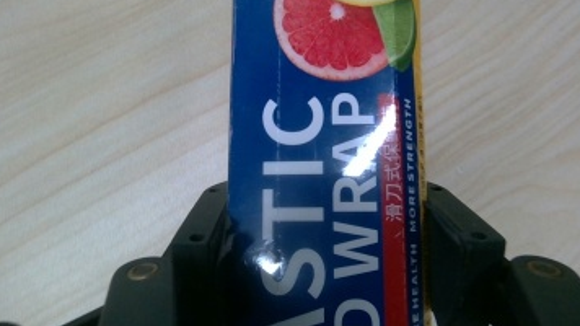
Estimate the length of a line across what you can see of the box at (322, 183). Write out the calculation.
Real size ≈ 4.6 cm
Endpoints: (229, 186), (422, 180)
Size in pixels = √((422 − 229)² + (186 − 180)²) = 193 px
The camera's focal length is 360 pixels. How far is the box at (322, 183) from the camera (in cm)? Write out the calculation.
Distance = focal length × real size ÷ size in pixels = 360 × 4.6 ÷ 193 = 8.6 cm
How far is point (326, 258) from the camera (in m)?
0.080
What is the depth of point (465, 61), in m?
0.152
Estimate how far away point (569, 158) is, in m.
0.153
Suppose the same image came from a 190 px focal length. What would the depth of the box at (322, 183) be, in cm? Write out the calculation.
Distance = focal length × real size ÷ size in pixels = 190 × 4.6 ÷ 193 = 4.5 cm
